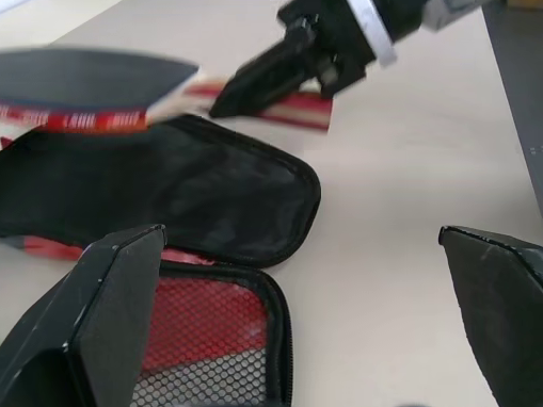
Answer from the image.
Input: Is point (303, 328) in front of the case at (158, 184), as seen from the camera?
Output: yes
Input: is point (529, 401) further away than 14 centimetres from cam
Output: no
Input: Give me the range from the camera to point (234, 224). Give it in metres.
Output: 0.288 metres
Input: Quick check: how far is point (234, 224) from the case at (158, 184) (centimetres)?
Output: 7.8 centimetres
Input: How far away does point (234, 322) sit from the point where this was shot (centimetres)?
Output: 22.8 centimetres
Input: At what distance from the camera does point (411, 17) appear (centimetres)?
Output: 23.3 centimetres
